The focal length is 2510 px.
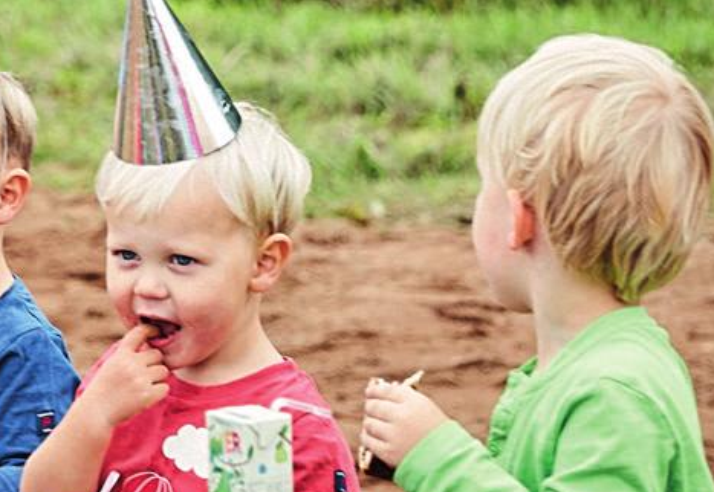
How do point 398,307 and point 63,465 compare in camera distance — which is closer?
point 63,465

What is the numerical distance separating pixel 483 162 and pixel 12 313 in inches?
40.5

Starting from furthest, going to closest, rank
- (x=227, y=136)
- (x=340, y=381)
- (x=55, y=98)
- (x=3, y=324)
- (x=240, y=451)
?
1. (x=55, y=98)
2. (x=340, y=381)
3. (x=3, y=324)
4. (x=227, y=136)
5. (x=240, y=451)

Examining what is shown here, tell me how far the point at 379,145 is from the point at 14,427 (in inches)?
205

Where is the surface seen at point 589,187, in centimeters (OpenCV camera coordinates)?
(27, -7, 295)

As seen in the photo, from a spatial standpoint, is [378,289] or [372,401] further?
[378,289]

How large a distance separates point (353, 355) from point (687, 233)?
3.71m

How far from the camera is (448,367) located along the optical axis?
21.6 feet

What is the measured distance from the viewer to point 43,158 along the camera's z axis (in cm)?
906

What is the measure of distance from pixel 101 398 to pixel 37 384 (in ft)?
1.54

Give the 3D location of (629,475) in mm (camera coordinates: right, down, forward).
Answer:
(305, 258, 2814)

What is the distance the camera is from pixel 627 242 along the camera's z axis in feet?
9.76

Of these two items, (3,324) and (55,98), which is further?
(55,98)

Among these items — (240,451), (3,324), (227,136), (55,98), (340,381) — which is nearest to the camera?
(240,451)

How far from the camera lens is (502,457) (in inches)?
121

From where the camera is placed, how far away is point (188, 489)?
3374mm

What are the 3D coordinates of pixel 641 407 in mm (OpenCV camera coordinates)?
(322, 183, 2845)

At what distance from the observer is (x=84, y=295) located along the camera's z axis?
24.3 ft

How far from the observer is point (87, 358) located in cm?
672

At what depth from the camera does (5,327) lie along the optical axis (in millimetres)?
3764

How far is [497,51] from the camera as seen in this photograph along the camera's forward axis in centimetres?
952

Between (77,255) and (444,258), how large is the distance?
1.15m

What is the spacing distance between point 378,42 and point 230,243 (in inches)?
255
